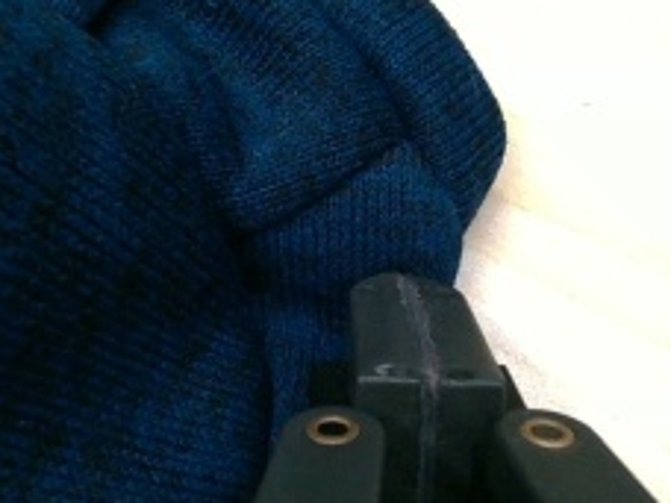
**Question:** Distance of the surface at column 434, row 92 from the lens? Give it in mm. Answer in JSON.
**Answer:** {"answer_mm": 96}

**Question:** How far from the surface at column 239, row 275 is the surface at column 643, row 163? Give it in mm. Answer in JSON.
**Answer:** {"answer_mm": 91}

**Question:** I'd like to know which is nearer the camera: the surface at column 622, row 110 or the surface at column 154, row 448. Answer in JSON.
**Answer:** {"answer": "surface at column 154, row 448"}

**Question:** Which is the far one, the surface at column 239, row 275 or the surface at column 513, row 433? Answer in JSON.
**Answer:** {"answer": "surface at column 239, row 275"}

